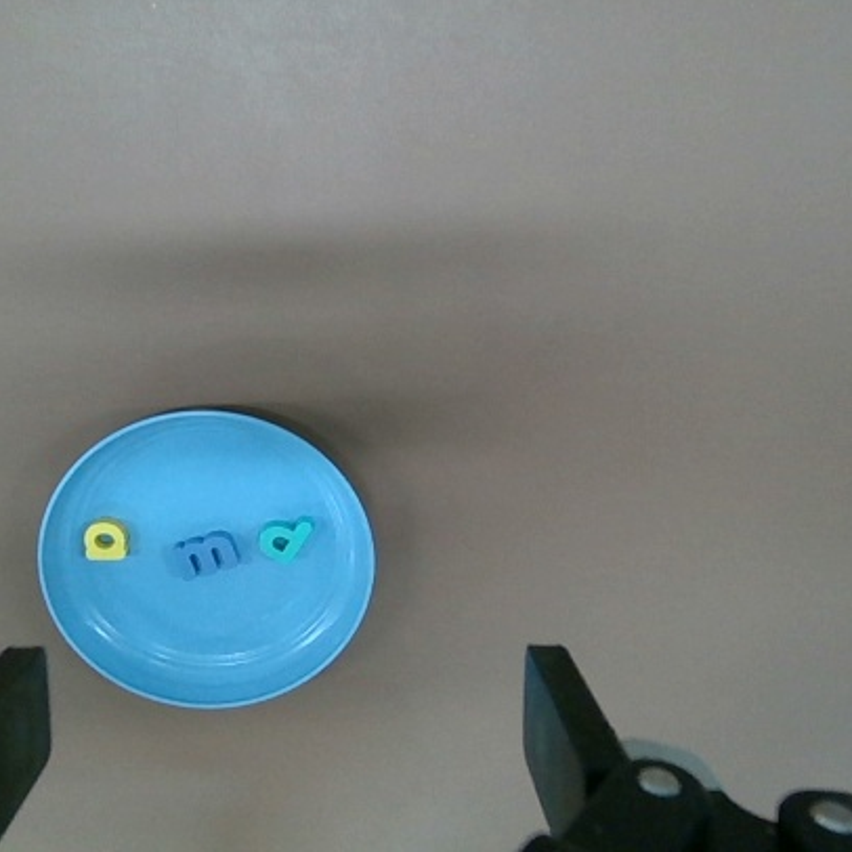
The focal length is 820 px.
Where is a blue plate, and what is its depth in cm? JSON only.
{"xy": [210, 552], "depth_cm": 49.5}
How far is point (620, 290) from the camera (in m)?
0.472
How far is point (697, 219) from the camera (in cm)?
46.3
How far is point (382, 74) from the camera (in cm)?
43.3
